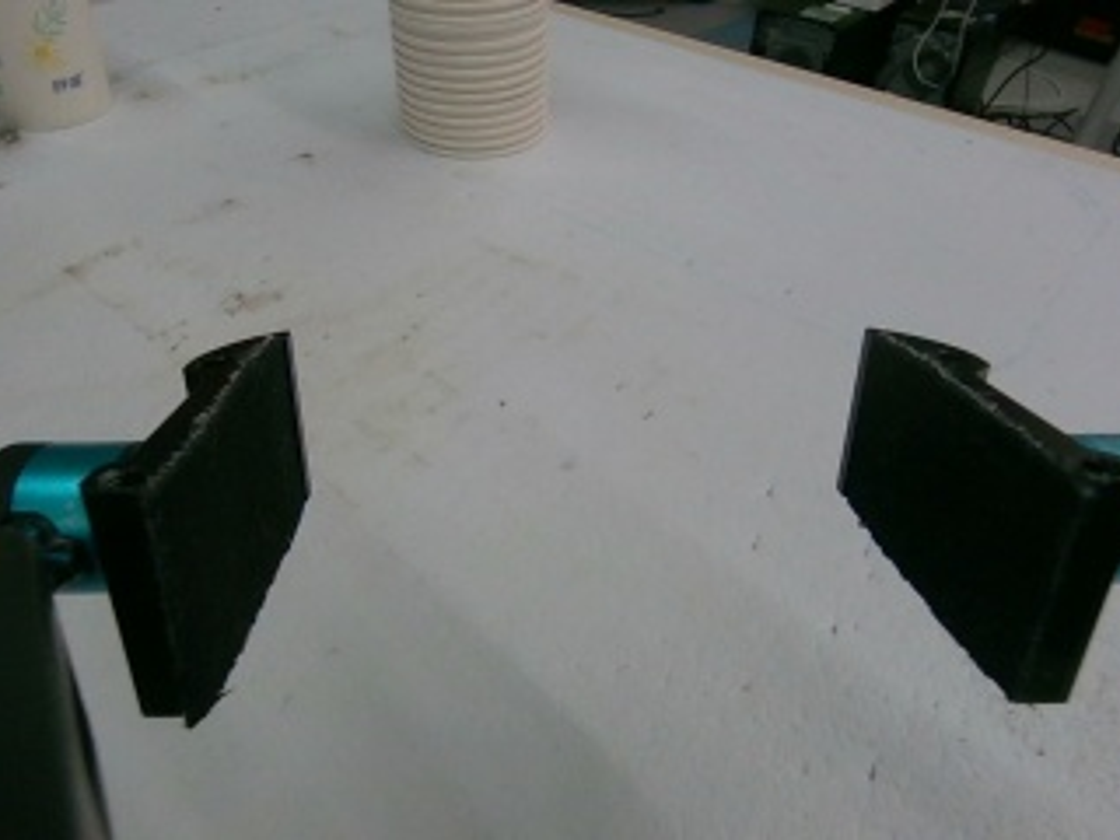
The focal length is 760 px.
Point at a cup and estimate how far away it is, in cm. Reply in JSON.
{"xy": [467, 43], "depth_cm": 32.1}
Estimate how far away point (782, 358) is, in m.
0.25
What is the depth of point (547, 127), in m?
0.37
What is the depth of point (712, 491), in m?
0.21
